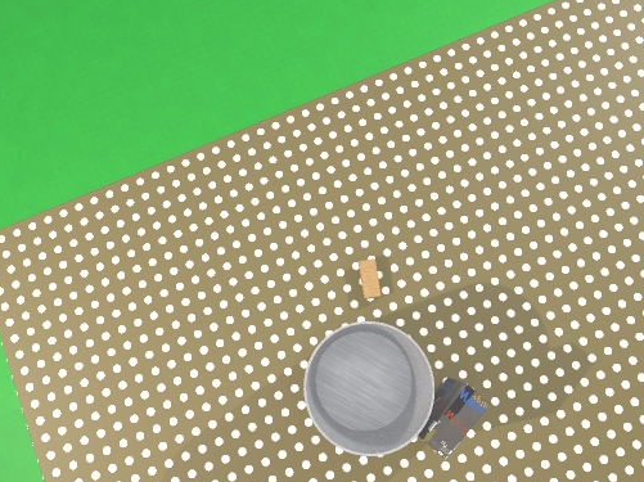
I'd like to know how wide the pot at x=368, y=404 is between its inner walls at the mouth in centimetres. 14.4 centimetres
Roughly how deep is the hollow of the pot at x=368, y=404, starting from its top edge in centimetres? 10.2 centimetres
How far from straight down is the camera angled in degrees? 11°
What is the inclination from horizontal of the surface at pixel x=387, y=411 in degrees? 0°
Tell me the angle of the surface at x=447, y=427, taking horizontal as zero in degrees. 0°
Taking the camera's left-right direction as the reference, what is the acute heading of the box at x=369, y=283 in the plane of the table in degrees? 82°
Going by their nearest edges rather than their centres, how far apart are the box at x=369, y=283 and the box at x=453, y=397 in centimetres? 13.9 centimetres
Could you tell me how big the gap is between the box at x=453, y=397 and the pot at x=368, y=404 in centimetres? 0.8 centimetres
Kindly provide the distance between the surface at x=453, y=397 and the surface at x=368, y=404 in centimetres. 12.8 centimetres
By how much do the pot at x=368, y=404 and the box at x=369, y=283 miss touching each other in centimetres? 4.0 centimetres
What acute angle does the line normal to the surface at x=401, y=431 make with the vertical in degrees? 86°
